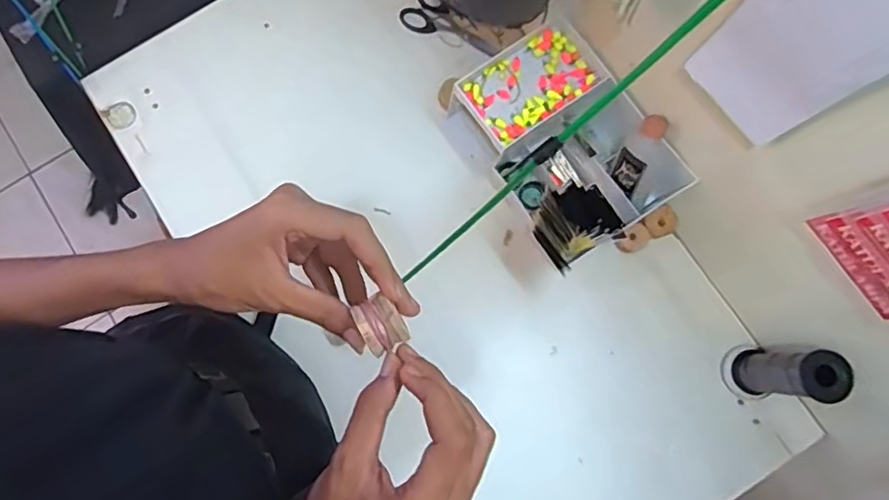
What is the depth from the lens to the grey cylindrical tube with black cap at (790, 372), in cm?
64.7
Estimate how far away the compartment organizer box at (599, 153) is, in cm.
69.0
